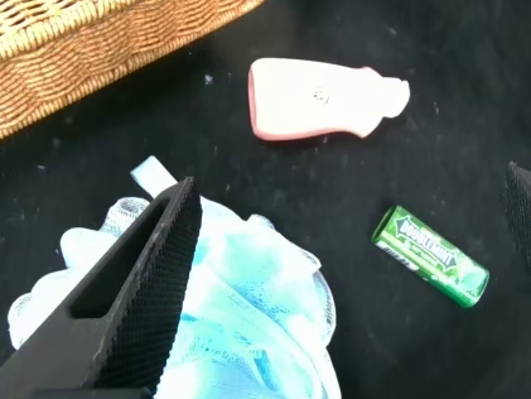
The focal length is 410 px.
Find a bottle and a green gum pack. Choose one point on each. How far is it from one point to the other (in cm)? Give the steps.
Bottle: at (315, 99), depth ≈ 26.7 cm
Green gum pack: at (405, 238), depth ≈ 26.9 cm
Offset across the image ≈ 10.8 cm
Depth offset = 26.9 - 26.7 = 0.2 cm
Total distance = √(offset across the image² + depth offset²) = √(10.8² + 0.2²) = 10.8 cm
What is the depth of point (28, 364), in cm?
6.4
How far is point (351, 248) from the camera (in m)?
0.273
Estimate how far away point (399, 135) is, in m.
0.308
